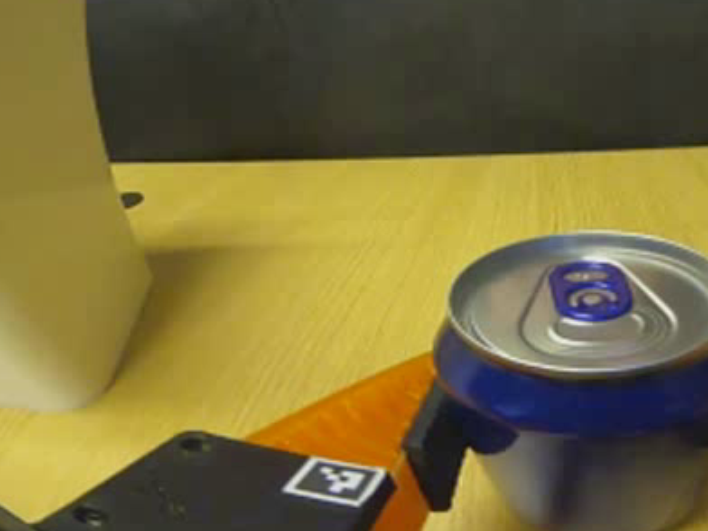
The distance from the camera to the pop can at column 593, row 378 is 9.6 cm.
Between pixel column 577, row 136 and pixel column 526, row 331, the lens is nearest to pixel column 526, row 331.
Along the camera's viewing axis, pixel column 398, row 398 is 13.3 cm out.
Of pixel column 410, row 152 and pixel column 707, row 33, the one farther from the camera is pixel column 410, row 152.
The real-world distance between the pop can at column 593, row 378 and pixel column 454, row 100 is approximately 53.8 cm.
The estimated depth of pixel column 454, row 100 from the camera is 58.1 cm.
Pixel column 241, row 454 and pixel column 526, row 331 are 6.4 cm apart.
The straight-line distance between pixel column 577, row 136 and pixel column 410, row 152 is 18.9 cm.
